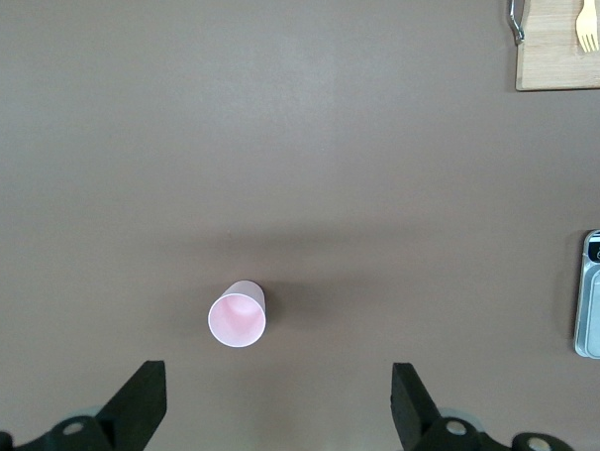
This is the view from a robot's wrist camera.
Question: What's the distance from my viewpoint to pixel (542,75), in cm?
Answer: Maybe 51.5 cm.

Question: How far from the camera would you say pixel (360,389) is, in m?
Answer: 0.617 m.

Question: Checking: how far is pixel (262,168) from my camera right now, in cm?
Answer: About 54.6 cm from the camera.

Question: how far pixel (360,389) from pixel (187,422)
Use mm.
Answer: ~291 mm

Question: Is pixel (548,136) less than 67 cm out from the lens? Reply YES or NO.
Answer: YES

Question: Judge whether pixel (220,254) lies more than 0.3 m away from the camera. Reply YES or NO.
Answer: YES

